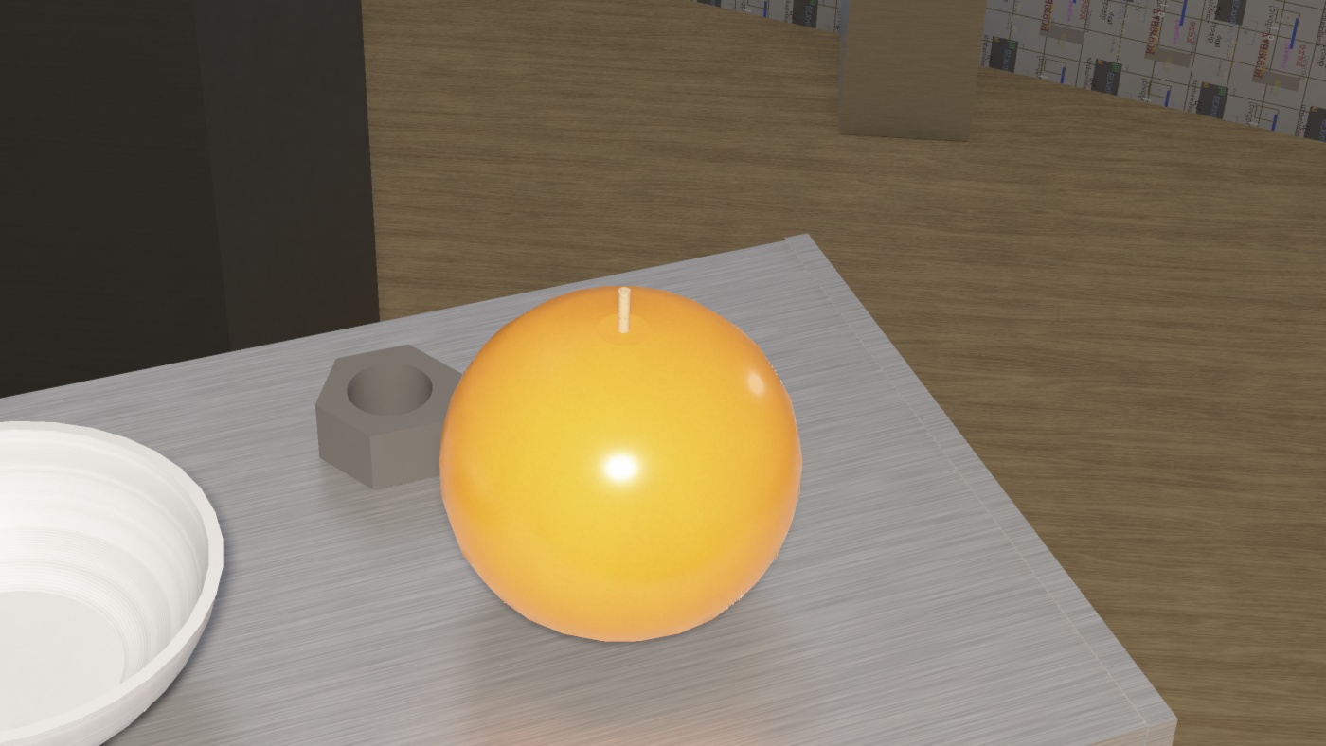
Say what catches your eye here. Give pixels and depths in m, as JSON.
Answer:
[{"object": "nut", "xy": [385, 416], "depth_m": 0.553}]

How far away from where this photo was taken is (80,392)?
584 millimetres

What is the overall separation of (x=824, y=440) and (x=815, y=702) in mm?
91

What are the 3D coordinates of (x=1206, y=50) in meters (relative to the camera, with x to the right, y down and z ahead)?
(0.779, -0.462, 3.315)

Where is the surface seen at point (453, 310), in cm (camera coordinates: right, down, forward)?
(-5.6, -1.7, 61.6)

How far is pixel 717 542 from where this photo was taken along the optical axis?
48.1 centimetres

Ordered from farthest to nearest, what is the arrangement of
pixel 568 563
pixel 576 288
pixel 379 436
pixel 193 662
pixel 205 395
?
pixel 576 288 → pixel 205 395 → pixel 379 436 → pixel 193 662 → pixel 568 563

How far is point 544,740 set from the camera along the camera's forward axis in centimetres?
49.5

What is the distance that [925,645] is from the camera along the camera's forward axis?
0.521 m

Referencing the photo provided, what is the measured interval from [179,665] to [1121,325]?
2.585m

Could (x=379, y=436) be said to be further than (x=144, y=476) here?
Yes

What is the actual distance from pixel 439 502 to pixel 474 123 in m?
2.782

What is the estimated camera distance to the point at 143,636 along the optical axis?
0.506 meters

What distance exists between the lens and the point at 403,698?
0.503m

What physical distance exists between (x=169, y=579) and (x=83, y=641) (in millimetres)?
23

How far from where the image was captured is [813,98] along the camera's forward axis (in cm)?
338.1

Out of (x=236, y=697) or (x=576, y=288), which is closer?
(x=236, y=697)

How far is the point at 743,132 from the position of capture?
330.3cm
